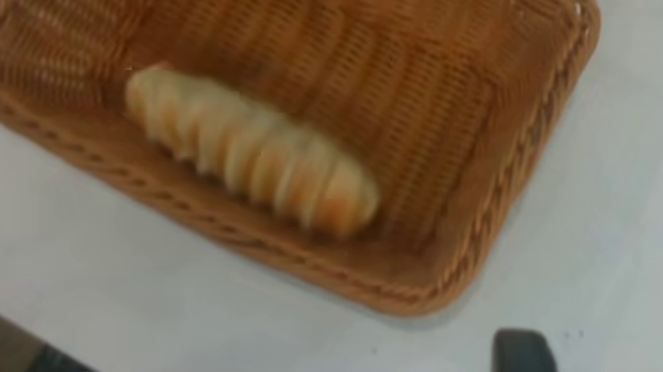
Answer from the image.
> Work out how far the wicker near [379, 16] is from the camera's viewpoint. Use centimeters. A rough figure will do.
49 cm
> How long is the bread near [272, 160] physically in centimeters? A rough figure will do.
16 cm
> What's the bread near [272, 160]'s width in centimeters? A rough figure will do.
5 cm
